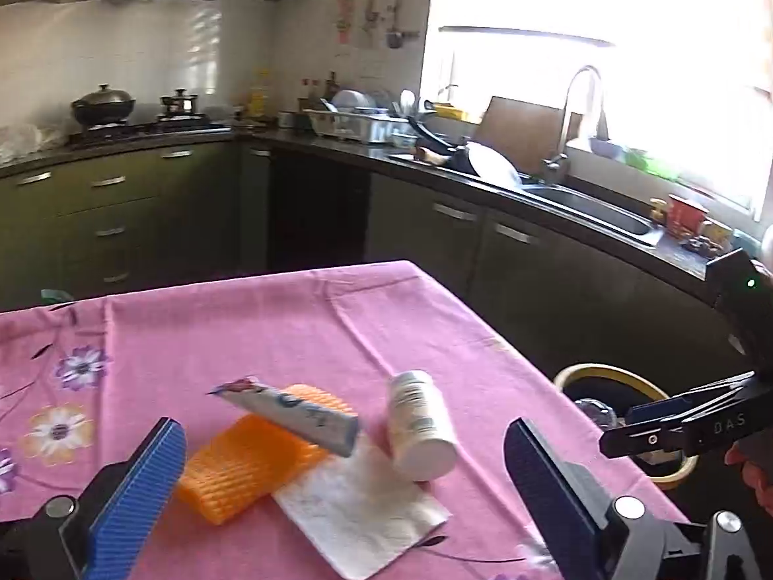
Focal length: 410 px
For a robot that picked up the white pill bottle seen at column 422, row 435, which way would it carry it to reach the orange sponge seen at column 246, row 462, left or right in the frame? Left
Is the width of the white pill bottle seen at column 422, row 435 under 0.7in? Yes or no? No
